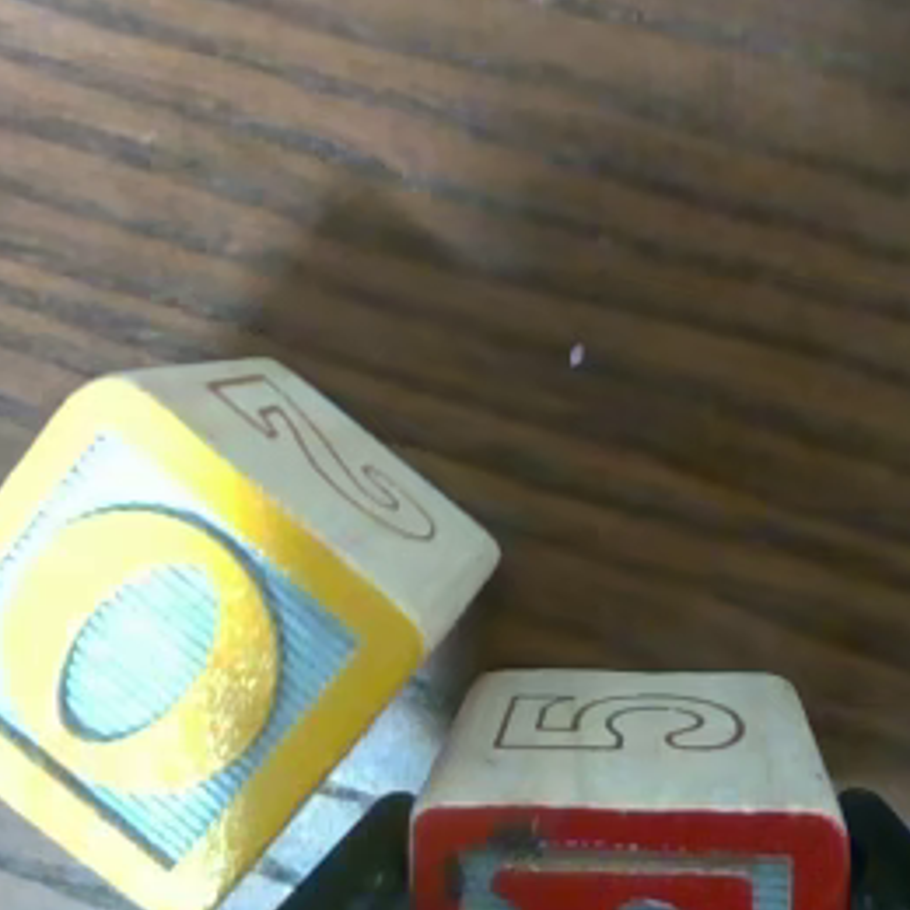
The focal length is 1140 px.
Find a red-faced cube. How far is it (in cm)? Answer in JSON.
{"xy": [624, 820], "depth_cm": 7.6}
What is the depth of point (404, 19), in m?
0.101
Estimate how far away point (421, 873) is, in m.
0.076
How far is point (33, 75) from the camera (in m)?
0.104
